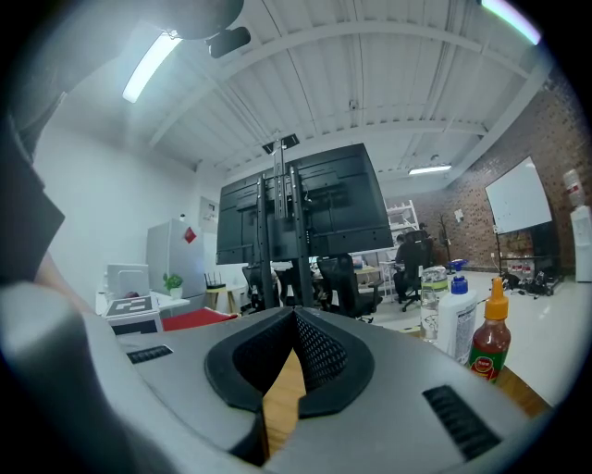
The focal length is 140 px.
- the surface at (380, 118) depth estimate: 175 cm.
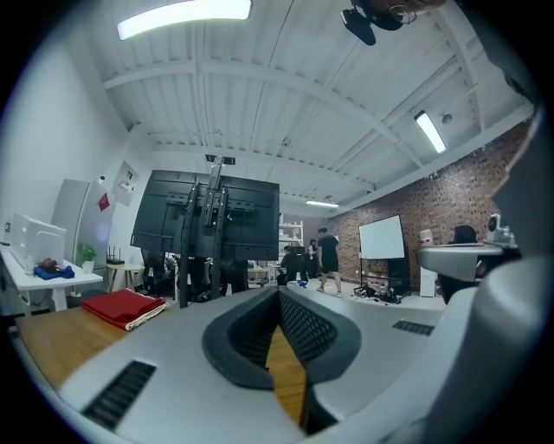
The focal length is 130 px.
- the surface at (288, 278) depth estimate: 268 cm.
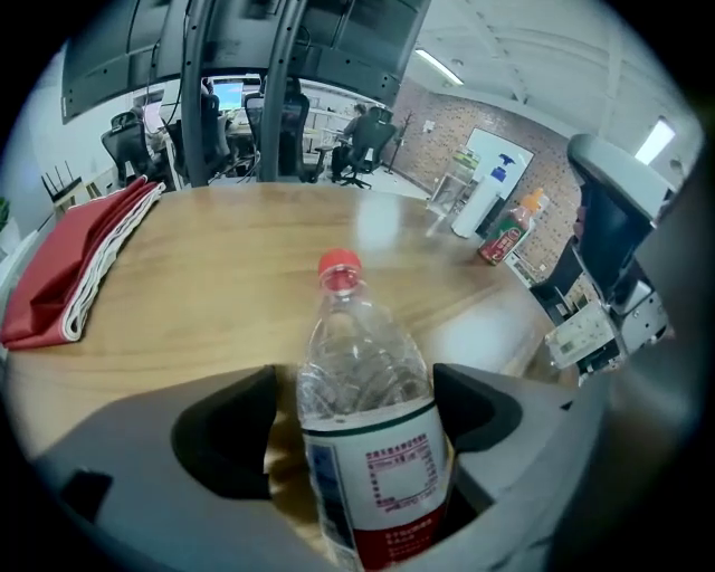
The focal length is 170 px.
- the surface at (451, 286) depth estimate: 23 cm.
